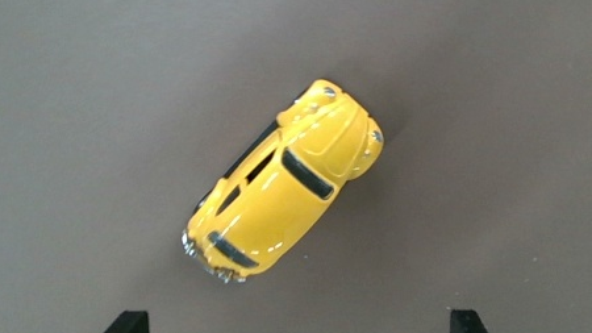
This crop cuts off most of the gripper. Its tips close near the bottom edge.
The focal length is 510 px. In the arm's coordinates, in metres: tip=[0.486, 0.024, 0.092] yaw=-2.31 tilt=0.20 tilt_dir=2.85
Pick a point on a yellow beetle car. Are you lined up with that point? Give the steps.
Yellow beetle car: pixel (283, 183)
Going straight down, the gripper lands at: (297, 227)
Gap right in the image ≈ -0.005 m
Gap up in the image ≈ 0.021 m
Image right, in the arm's axes = (cos(yaw), sin(yaw)) = (cos(-2.31), sin(-2.31)) = (-0.674, -0.739)
Image up, in the arm's axes = (-sin(yaw), cos(yaw)) = (0.739, -0.674)
Move = gap right · image right + gap up · image up = -0.005 · (-0.674, -0.739) + 0.021 · (0.739, -0.674) = (0.019, -0.010) m
Target = tip + move = (0.486, 0.024) + (0.019, -0.010) = (0.505, 0.014) m
Length of the move = √(0.019² + (-0.010)²) = 0.021 m
Lined up (within 0.02 m)? 0.021 ≥ 0.02, so no
